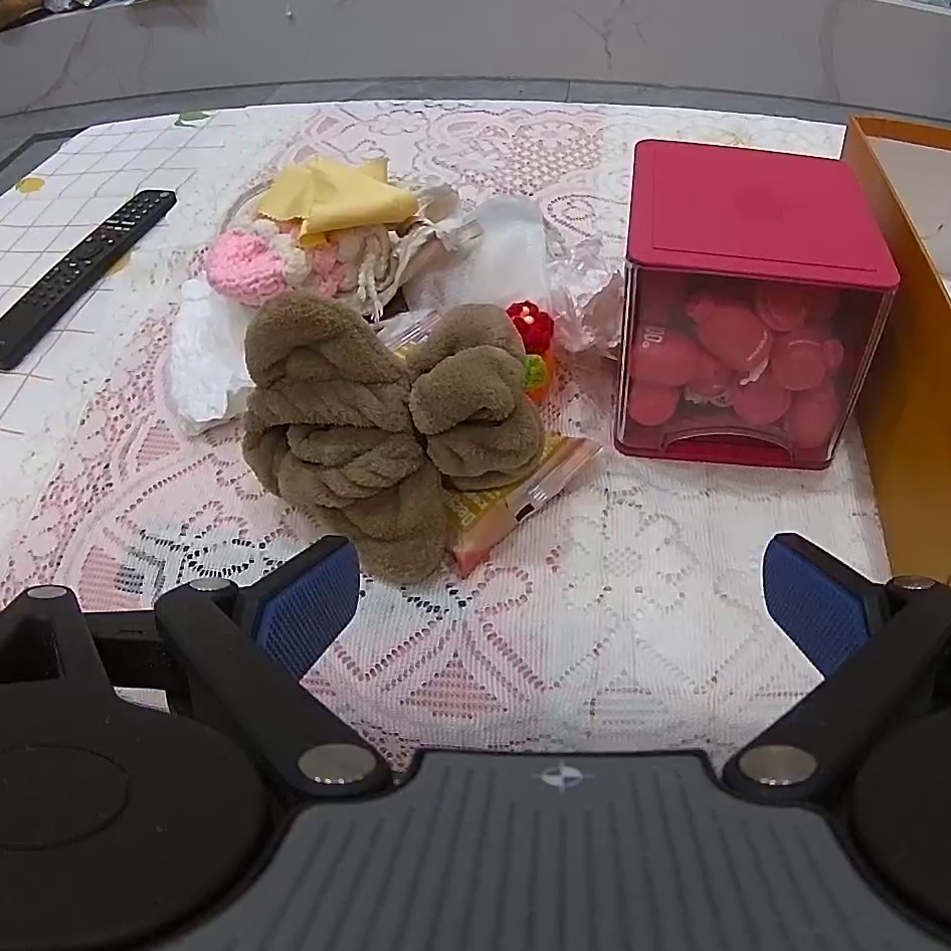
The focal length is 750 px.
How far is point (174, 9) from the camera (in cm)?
167.6
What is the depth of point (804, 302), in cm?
31.8
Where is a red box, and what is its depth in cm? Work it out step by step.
Location: (754, 300)
Opposite edges: (624, 297), (885, 317)
Span in pixels = √((885 - 624)² + (317 - 297)²) = 262 px
Real span ≈ 11.7 cm
Depth = focal length × real span / span in pixels = 750 × 11.7 / 262 = 33.5 cm
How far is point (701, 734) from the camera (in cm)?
27.1
